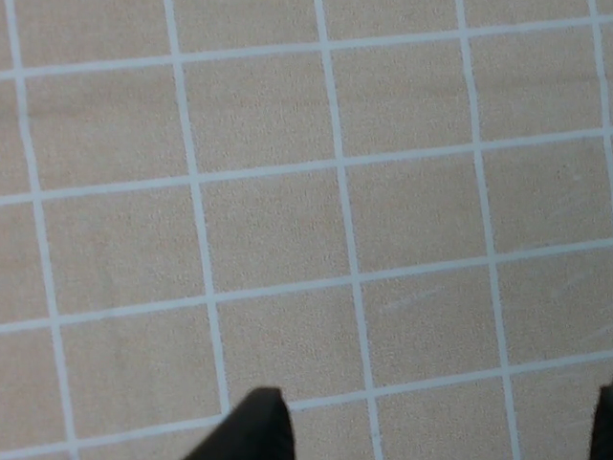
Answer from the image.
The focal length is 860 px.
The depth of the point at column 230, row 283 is 11.4 in.
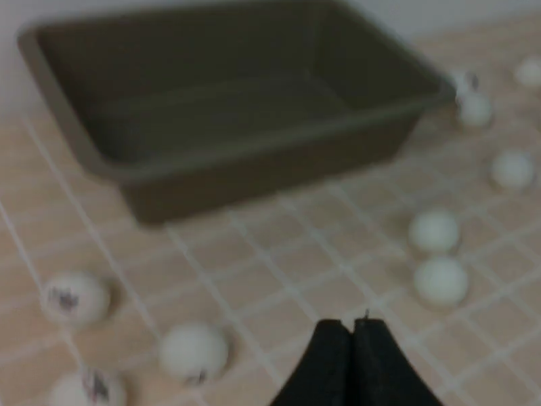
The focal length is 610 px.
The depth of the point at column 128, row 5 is 21.8 in.
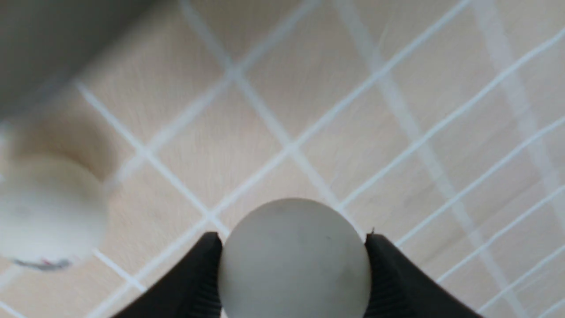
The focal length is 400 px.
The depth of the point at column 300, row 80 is 6.8 in.
